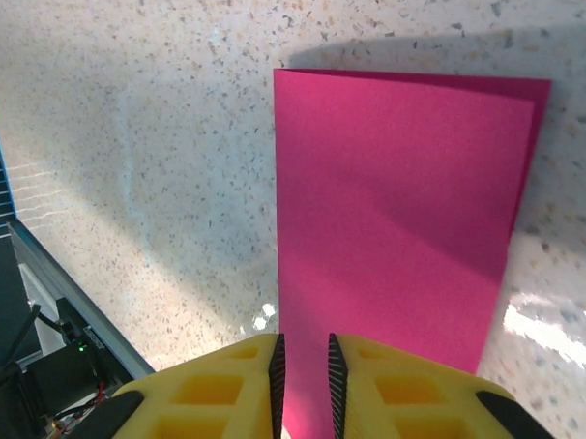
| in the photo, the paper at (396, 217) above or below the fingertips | Above. |
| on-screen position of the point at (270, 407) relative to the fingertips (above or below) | Below. |
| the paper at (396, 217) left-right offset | Right 3.0 centimeters. |
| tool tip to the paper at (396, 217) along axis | 4.3 centimeters. |
